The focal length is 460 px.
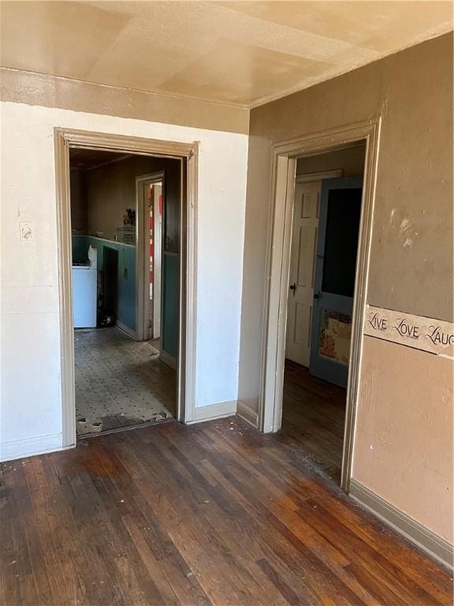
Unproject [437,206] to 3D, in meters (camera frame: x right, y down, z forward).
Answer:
(0.95, -0.44, 2.07)

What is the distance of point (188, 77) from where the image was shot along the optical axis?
2.71 m

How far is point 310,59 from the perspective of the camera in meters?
2.35

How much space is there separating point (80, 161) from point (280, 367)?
15.8 feet

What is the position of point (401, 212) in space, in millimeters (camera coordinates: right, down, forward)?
(857, -443, 2244)

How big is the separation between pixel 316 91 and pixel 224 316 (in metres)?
1.72

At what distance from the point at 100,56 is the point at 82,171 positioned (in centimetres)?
561

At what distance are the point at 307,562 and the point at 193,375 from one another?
1.67 meters

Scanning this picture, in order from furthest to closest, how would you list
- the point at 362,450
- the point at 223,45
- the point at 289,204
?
the point at 289,204
the point at 362,450
the point at 223,45

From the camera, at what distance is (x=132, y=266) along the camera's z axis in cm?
598

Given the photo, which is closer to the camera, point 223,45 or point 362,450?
point 223,45

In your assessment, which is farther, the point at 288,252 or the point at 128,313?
the point at 128,313

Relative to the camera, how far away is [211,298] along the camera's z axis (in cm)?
352

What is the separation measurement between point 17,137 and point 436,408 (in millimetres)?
2716

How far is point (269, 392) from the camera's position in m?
3.42

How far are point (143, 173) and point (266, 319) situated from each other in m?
2.98

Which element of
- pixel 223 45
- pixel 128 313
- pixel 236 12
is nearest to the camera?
pixel 236 12

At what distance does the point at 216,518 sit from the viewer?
8.10ft

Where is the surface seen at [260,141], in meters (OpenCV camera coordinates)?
(0.24, -1.16, 3.30)

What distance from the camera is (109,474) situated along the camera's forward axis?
2.84 m

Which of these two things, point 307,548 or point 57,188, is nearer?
point 307,548

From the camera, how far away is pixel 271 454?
314 centimetres

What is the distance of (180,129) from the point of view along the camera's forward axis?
3191mm
